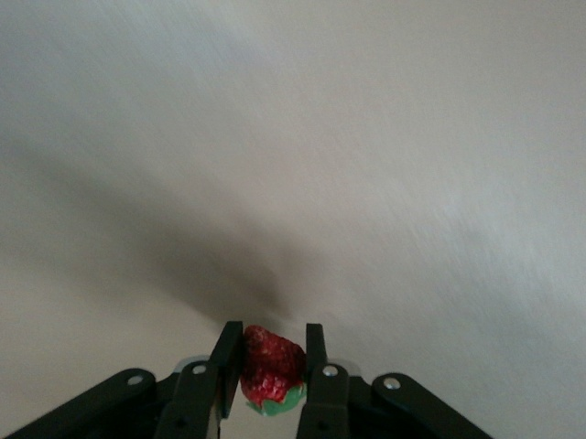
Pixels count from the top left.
### Work out how far the spot at pixel (x=287, y=179) is from the small red strawberry @ (x=268, y=367). Use centimetres.
Going straight from the spot at pixel (x=287, y=179) to the small red strawberry @ (x=268, y=367) covers 8.3 centimetres.

### Work out how far the spot at pixel (x=196, y=143) is from the spot at pixel (x=256, y=79). Use centimetres.
Going straight from the spot at pixel (x=196, y=143) to the spot at pixel (x=256, y=79) covers 4.0 centimetres.

### Work out how far the spot at pixel (x=533, y=222) is from the spot at pixel (x=152, y=382). Use centimetres.
Going straight from the spot at pixel (x=533, y=222) to the spot at pixel (x=152, y=382) covers 18.0 centimetres.

